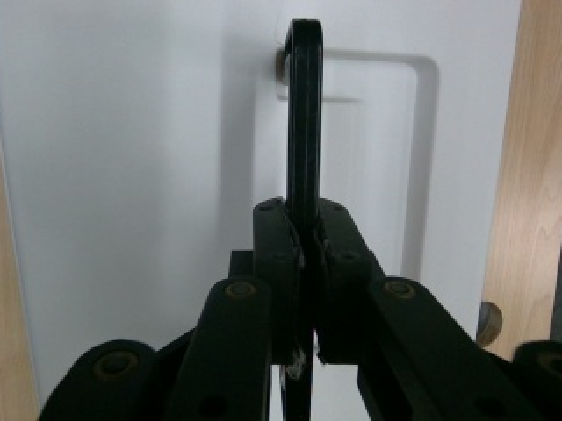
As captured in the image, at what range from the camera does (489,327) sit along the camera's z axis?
0.382 metres

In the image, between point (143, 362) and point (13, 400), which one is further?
point (13, 400)

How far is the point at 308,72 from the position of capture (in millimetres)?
86

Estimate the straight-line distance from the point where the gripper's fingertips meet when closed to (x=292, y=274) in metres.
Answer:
0.034

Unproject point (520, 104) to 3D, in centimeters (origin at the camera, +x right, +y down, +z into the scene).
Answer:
(21.5, -9.5, 34.9)

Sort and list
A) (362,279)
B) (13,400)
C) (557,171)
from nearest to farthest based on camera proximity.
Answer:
(362,279) → (13,400) → (557,171)

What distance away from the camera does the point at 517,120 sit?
351 mm

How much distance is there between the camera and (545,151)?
0.363 meters

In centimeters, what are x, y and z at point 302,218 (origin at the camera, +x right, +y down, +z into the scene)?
(0.5, 0.2, 9.4)

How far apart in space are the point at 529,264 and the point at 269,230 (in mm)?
382

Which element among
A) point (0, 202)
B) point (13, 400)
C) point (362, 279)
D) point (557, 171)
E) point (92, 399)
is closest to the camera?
point (92, 399)

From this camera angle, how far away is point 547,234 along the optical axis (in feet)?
1.245

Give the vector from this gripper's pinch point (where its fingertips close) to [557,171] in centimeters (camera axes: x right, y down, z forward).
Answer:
(25.8, -4.4, 25.8)

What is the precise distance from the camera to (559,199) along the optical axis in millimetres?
376

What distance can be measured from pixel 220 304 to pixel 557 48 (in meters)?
0.414

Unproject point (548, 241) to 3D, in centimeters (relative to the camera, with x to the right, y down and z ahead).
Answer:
(26.2, 3.0, 38.2)

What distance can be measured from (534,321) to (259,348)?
434 mm

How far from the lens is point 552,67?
35.0 centimetres

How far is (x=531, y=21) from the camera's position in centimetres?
33.9

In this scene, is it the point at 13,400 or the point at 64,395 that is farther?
the point at 13,400

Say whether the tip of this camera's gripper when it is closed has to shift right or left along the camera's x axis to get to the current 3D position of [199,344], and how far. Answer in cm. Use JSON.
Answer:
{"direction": "left", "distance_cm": 1.7}

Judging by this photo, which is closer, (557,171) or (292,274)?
(292,274)

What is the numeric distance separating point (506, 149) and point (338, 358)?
0.344m

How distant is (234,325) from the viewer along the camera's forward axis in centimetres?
6.3

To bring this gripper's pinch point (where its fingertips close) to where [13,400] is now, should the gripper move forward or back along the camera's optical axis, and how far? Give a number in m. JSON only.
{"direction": "forward", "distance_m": 0.172}

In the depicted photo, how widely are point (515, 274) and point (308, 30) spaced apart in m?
0.382
